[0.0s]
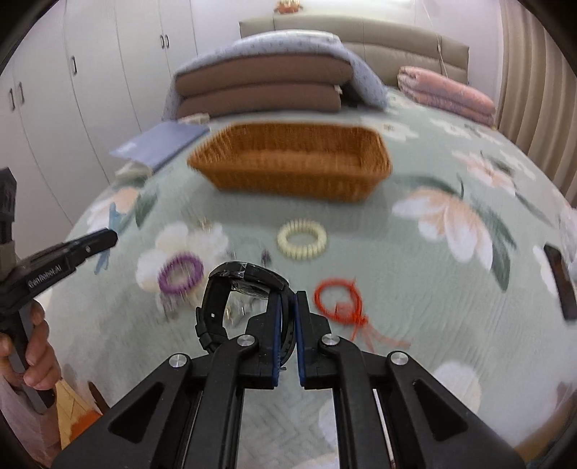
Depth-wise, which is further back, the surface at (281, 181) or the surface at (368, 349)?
The surface at (281, 181)
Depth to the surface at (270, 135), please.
About 15.2 in
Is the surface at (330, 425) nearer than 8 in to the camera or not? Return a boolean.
True
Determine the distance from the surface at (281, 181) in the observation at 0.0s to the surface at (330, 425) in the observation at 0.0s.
About 10.6 in
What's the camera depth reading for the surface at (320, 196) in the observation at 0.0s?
About 11.5 in
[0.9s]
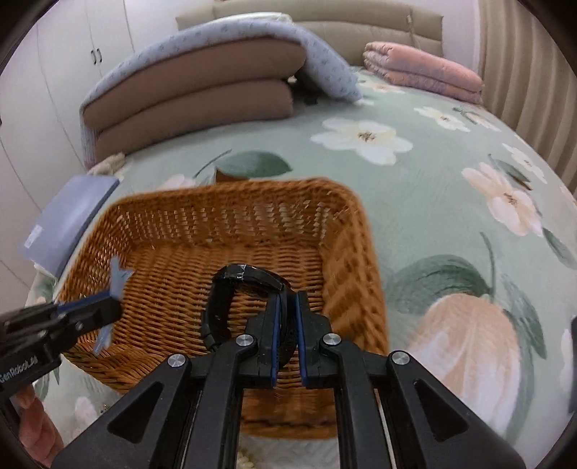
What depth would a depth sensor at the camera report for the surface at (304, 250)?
About 8.0 in
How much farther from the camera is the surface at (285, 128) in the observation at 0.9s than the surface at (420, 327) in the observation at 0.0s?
9.7 in
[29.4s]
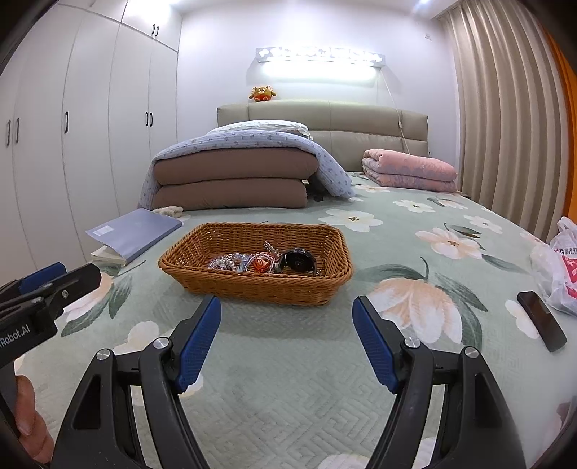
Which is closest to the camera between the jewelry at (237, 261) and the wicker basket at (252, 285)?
The wicker basket
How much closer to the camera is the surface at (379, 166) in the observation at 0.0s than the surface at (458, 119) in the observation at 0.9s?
8.8 in
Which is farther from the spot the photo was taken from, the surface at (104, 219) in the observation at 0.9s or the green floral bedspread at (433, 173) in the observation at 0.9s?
The green floral bedspread at (433, 173) in the observation at 0.9s
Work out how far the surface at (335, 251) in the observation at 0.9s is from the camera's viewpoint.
About 6.8 in
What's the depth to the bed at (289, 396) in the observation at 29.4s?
About 6.9 in
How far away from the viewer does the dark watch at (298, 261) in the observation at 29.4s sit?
About 13.3 in
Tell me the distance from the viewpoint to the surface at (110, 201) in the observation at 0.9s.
About 13.0 in
